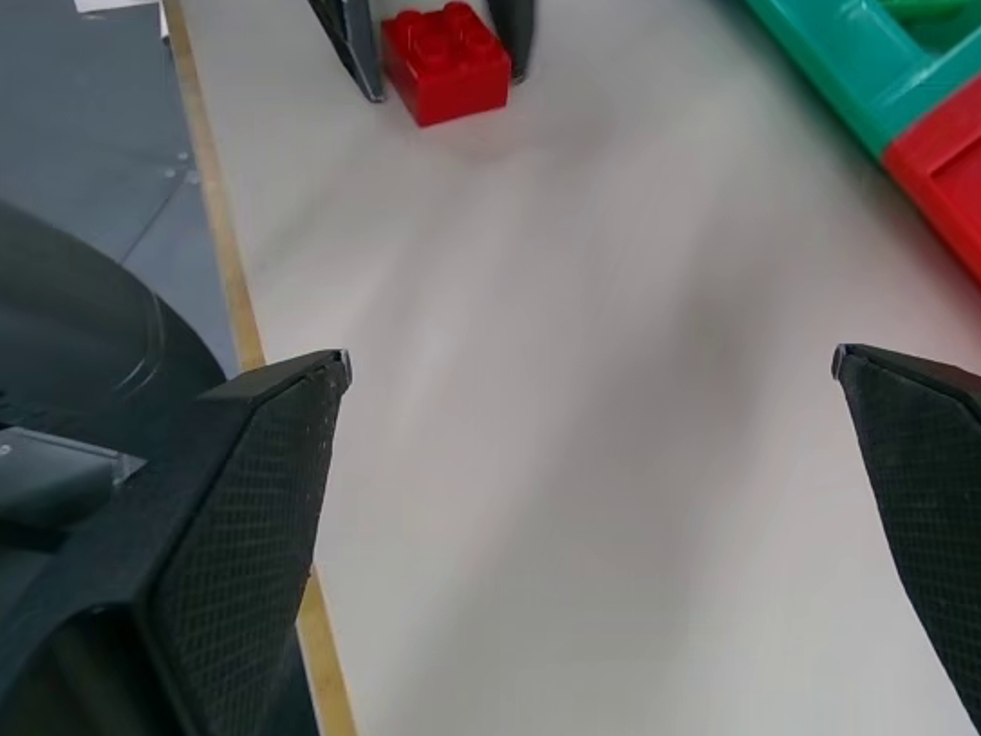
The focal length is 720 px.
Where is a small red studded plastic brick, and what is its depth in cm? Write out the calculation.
Location: (450, 69)
Edge pixels: (387, 75), (503, 47)
Apparent size = √((503 - 387)² + (75 - 47)²) = 119 px
True size ≈ 4.0 cm
Depth = focal length · true size / apparent size = 720 · 4.0 / 119 = 24.2 cm
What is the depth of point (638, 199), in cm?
23.0
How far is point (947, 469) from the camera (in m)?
0.08
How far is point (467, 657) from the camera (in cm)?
15.4
